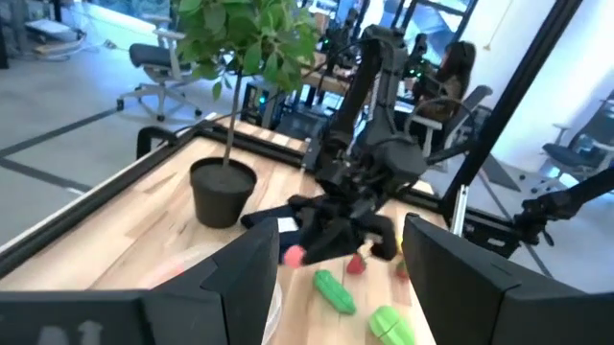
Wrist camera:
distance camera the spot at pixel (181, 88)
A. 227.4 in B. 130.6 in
B
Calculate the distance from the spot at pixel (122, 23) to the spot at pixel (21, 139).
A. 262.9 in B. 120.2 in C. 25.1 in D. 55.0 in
B
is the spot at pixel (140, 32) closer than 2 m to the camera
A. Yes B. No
B
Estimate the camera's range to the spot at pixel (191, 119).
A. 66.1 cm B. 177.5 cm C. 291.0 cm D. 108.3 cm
C
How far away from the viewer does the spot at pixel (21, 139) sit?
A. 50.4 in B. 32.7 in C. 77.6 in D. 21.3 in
C
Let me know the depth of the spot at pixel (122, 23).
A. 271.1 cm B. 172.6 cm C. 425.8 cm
C
